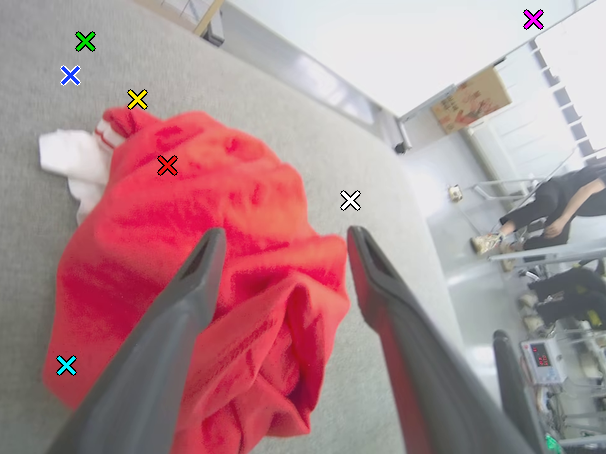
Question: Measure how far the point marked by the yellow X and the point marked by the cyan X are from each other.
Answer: about 17.9 cm

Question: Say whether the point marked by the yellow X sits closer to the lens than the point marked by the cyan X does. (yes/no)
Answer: no

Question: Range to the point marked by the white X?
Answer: about 40.6 cm

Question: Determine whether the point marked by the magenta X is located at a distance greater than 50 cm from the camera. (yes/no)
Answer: yes

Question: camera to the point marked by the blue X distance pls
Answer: about 17.9 cm

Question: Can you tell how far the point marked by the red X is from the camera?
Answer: about 17.9 cm

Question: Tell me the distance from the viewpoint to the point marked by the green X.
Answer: about 19.5 cm

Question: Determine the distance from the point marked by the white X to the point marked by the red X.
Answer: about 26.8 cm

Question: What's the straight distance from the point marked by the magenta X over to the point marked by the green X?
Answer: about 152.8 cm

